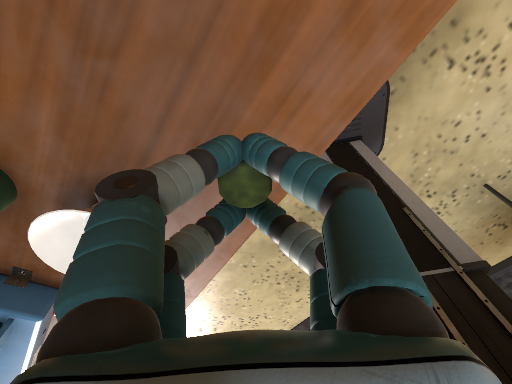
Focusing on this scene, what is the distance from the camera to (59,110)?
259 millimetres

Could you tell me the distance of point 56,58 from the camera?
0.759ft

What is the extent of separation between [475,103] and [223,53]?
5.035ft

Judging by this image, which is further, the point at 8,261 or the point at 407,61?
the point at 407,61

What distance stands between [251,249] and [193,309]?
932 mm

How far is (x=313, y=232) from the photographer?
111 millimetres

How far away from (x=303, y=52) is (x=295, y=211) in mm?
1368

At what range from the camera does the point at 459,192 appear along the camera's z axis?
1.543m

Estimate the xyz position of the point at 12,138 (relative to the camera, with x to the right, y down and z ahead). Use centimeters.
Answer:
(-27.7, -6.1, 27.4)

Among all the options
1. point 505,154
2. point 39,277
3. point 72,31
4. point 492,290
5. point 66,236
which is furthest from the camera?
point 505,154

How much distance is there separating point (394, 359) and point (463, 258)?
644 mm

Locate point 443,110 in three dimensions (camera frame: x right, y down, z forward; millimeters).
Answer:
(957, -416, 1227)

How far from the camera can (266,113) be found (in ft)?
0.892

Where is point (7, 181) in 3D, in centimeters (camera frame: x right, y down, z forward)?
(-30.8, -1.3, 29.8)

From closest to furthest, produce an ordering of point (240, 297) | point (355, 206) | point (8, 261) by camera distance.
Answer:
point (355, 206) < point (8, 261) < point (240, 297)

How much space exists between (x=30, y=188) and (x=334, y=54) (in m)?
0.401

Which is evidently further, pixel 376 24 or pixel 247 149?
pixel 376 24

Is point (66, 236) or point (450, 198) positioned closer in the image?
point (66, 236)

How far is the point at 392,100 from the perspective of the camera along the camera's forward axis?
118.5 centimetres

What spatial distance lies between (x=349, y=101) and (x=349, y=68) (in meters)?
0.034

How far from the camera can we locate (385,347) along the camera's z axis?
35mm

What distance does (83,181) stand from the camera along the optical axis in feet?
1.018

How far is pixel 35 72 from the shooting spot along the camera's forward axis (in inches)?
9.34
